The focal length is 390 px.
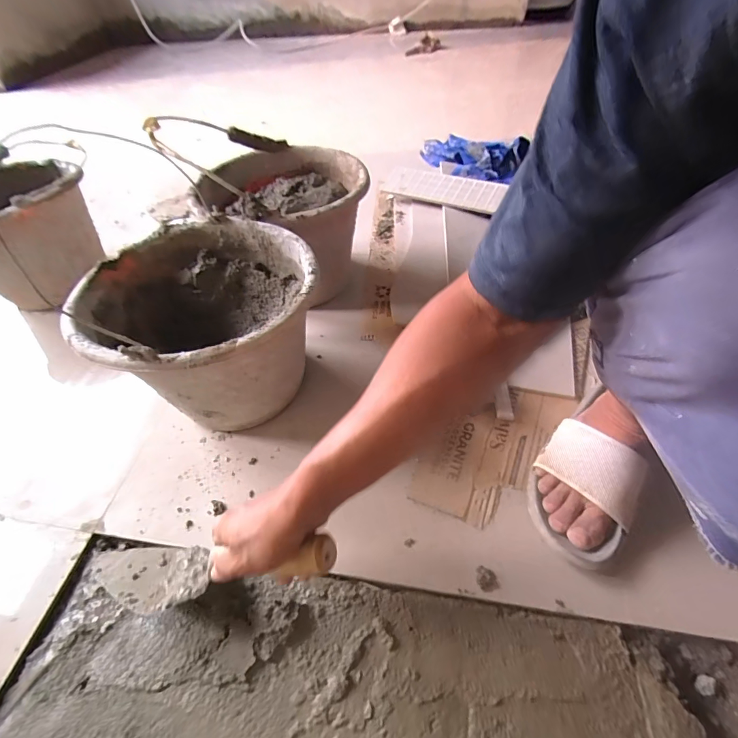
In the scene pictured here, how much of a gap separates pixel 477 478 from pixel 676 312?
13.47 inches

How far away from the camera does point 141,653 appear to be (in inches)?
15.29

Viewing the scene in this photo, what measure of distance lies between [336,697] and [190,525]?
0.243m

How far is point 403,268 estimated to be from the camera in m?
0.749

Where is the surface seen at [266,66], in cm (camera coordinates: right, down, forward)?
(-53.2, -157.1, 199.9)

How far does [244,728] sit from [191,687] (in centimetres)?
6.4

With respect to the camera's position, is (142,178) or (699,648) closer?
(699,648)

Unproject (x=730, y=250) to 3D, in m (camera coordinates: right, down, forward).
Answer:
(0.147, -0.048, 0.157)

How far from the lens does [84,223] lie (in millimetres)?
738

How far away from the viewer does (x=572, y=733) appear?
0.337 m

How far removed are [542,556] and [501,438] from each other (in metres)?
0.146

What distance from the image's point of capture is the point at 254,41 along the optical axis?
222.5cm

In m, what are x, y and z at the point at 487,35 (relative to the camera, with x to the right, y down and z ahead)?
(0.562, -1.586, 1.832)

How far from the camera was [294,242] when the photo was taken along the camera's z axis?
1.604 ft

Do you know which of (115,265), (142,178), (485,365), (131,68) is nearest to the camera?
(485,365)

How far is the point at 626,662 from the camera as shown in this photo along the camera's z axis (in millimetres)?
364

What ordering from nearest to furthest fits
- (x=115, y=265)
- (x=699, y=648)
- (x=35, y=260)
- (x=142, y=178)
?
(x=699, y=648) < (x=115, y=265) < (x=35, y=260) < (x=142, y=178)

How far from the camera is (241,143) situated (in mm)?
663

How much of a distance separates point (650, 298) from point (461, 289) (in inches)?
4.24

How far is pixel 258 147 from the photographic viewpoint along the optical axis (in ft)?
2.222

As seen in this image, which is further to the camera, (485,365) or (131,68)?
(131,68)

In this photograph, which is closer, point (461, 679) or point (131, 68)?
point (461, 679)

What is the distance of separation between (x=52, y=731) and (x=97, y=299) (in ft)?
1.456
